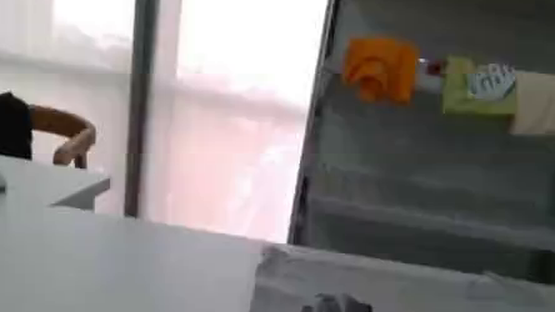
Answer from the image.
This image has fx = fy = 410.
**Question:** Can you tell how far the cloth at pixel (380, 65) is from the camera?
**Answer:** 1020 millimeters.

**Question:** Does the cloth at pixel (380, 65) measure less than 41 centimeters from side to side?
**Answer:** Yes

